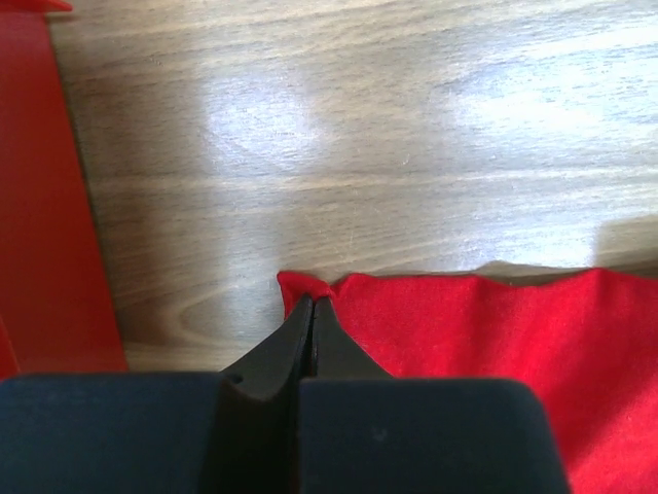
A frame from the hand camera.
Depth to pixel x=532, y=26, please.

Roughly 12.0 cm.

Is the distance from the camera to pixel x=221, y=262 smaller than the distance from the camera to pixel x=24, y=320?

no

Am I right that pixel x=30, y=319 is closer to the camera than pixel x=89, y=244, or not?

yes

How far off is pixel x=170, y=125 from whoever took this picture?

The camera is 13.3 cm from pixel x=170, y=125.

